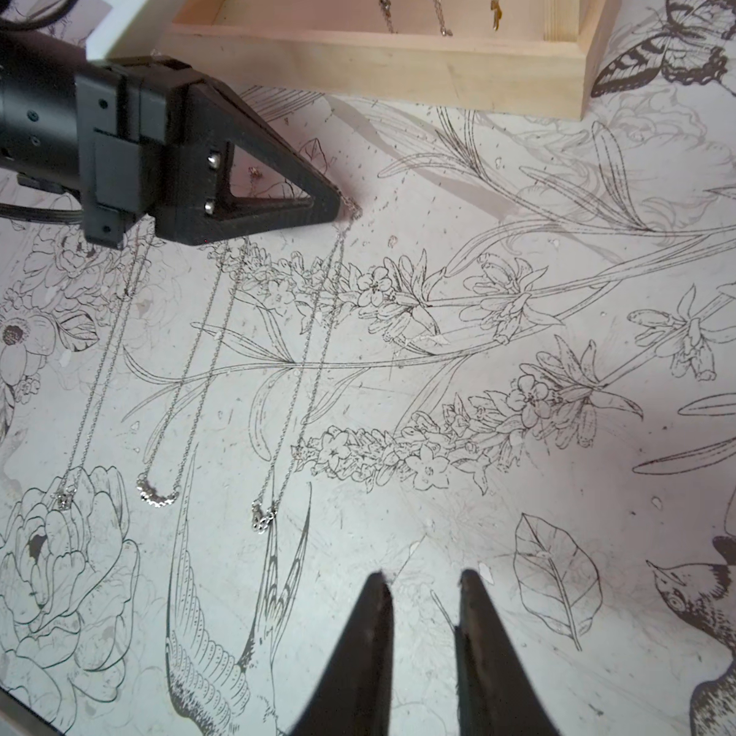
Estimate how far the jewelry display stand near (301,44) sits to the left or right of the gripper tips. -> Left by 7.1 centimetres.
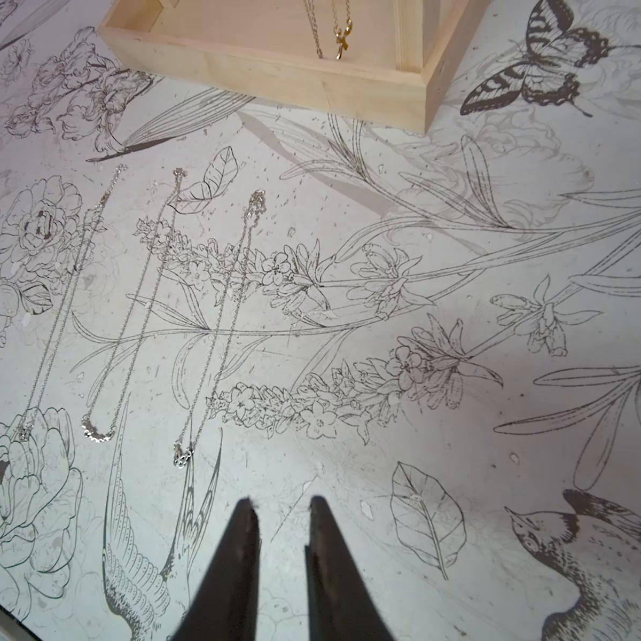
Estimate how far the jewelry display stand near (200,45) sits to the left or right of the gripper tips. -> Left by 6.2 centimetres.
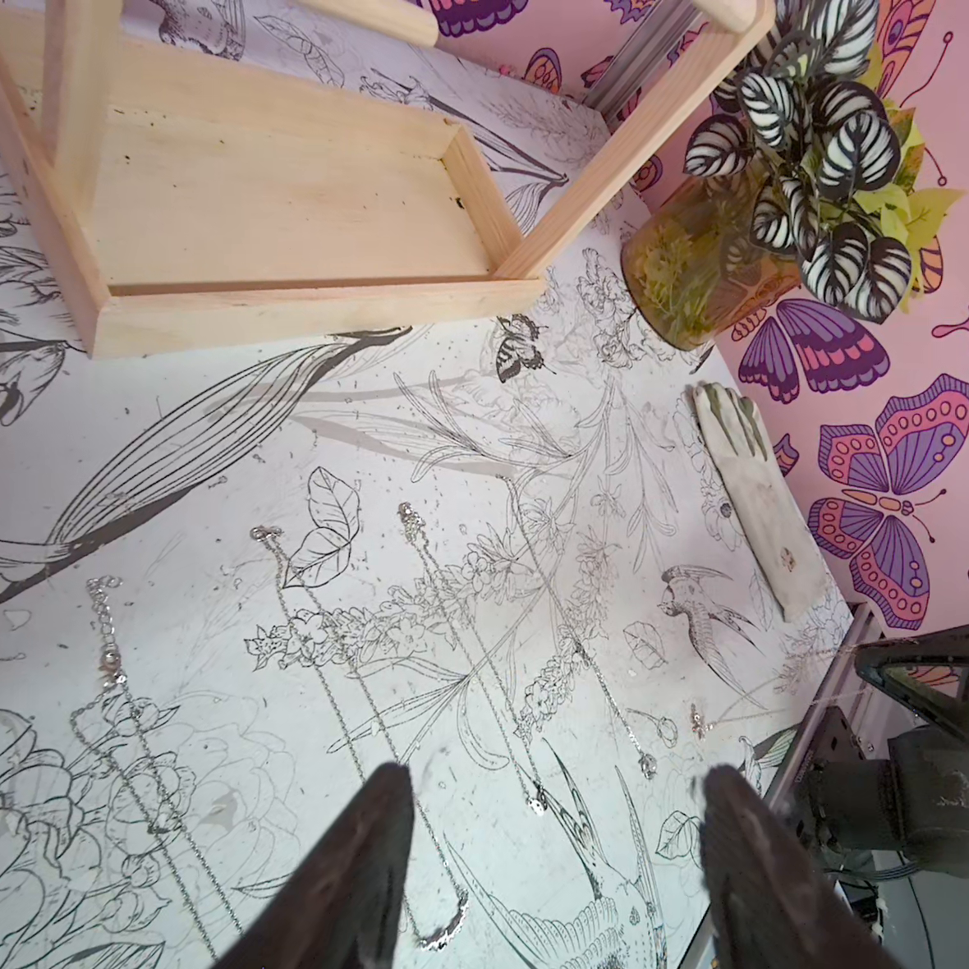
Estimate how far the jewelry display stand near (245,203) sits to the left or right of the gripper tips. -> Left by 19.1 centimetres.
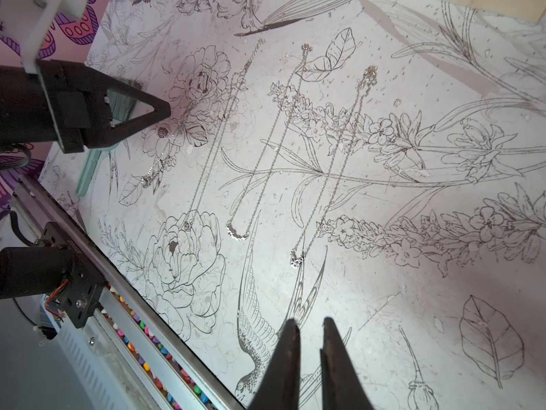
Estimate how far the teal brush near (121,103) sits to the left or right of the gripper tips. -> Left by 29.3 centimetres.
